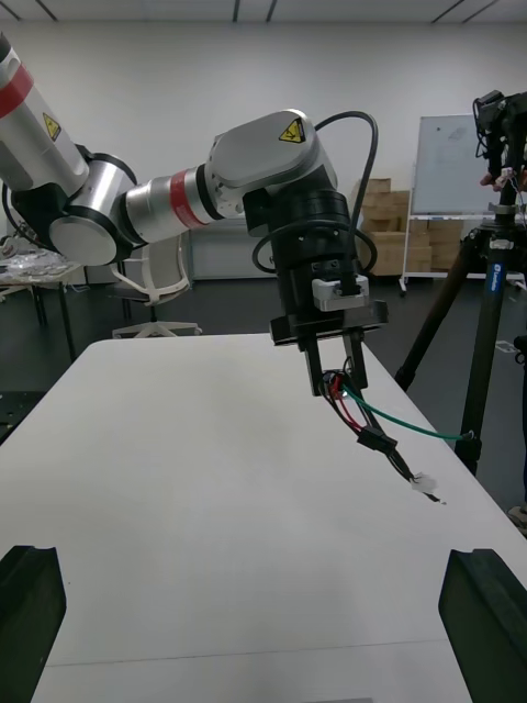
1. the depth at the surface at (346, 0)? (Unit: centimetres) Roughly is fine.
Approximately 454cm.
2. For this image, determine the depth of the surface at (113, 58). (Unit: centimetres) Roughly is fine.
Approximately 492cm.
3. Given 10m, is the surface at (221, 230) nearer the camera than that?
Yes.
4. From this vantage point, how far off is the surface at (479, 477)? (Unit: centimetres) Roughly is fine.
Approximately 189cm.
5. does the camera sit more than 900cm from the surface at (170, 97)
No.
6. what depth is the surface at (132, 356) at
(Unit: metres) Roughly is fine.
Approximately 1.08m.
